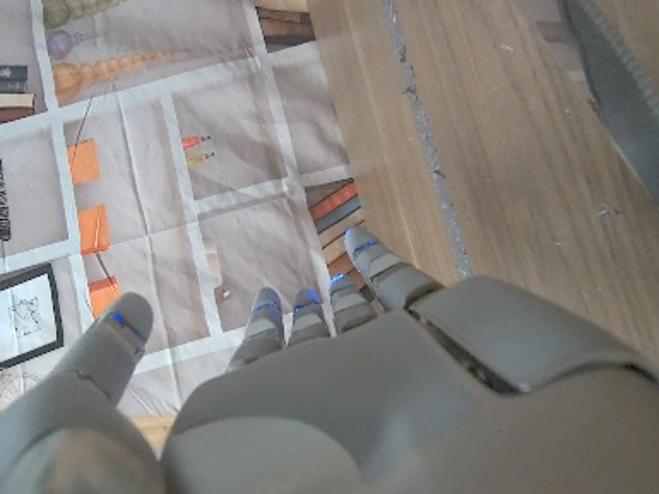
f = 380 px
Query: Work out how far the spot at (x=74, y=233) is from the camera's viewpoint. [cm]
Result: approximately 48.9cm
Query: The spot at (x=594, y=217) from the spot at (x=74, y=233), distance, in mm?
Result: approximately 558mm
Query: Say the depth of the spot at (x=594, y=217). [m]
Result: approximately 0.162m
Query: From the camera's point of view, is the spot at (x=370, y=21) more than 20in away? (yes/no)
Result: no
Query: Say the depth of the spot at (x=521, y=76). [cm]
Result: approximately 18.0cm
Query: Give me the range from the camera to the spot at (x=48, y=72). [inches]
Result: approximately 20.7in
